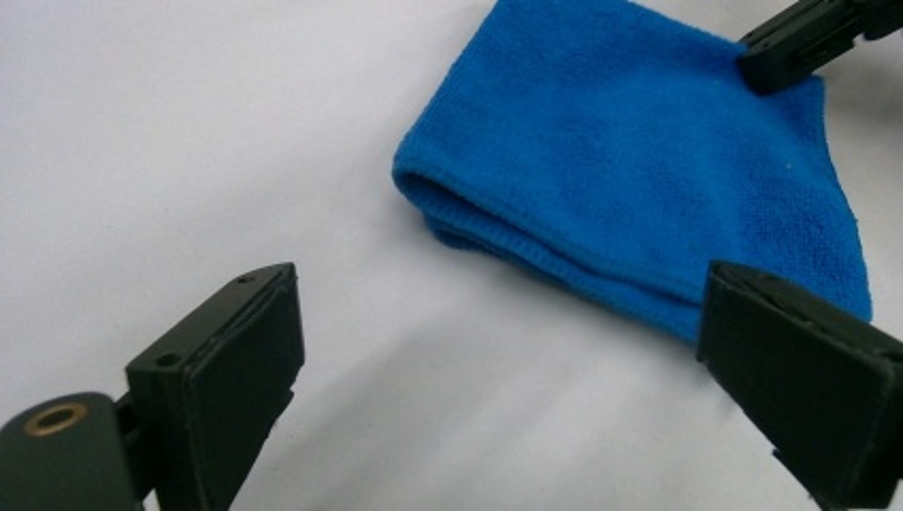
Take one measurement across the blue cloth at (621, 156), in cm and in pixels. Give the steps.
Physical size ≈ 16.2 cm
Endpoints: (443, 84), (861, 253)
Size in the image = sqrt((861 - 443)^2 + (253 - 84)^2) = 451 px
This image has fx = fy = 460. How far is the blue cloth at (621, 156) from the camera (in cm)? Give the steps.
Distance from the camera = focal length * physical size / size in the image = 460 * 16.2 / 451 = 16.5 cm
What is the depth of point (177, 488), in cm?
6.0
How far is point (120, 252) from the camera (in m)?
0.15
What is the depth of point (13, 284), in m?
0.14
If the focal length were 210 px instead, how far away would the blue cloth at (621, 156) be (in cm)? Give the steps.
Distance from the camera = focal length * physical size / size in the image = 210 * 16.2 / 451 = 7.5 cm
